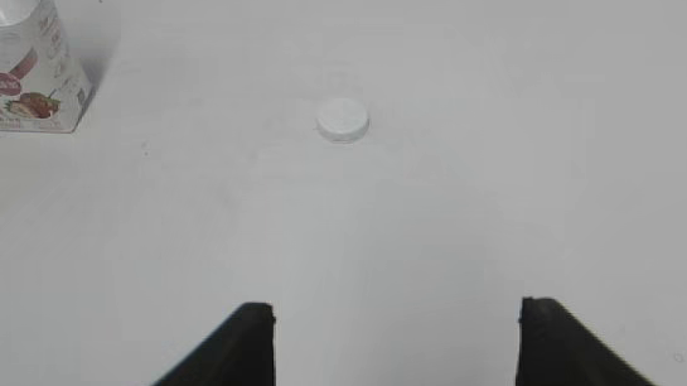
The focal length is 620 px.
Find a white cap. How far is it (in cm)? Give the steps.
Pixel: (343, 119)
Edge pixels: (318, 120), (368, 120)
Size in the image = 368 − 318 = 50 px
Actual size ≈ 3.9 cm
Depth = focal length × actual size ÷ size in the image = 620 × 3.9 ÷ 50 = 48.4 cm
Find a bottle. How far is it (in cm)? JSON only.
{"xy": [46, 88], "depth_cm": 43.4}
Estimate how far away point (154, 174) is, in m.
0.436
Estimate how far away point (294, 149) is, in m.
0.462
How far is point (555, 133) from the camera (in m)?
0.495
